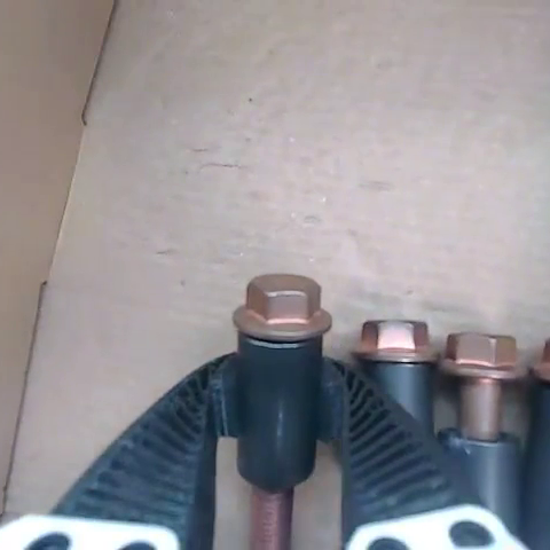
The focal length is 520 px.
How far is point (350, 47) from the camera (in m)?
0.166
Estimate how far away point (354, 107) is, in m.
0.164
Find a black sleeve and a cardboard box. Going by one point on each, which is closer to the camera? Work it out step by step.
Black sleeve: pixel (275, 407), depth ≈ 11.1 cm
Cardboard box: pixel (311, 138), depth ≈ 16.5 cm
Comparison: 11.1 < 16.5
Answer: black sleeve
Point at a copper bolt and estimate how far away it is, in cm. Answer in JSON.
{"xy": [280, 307], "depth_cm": 11.0}
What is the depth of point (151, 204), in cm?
17.3
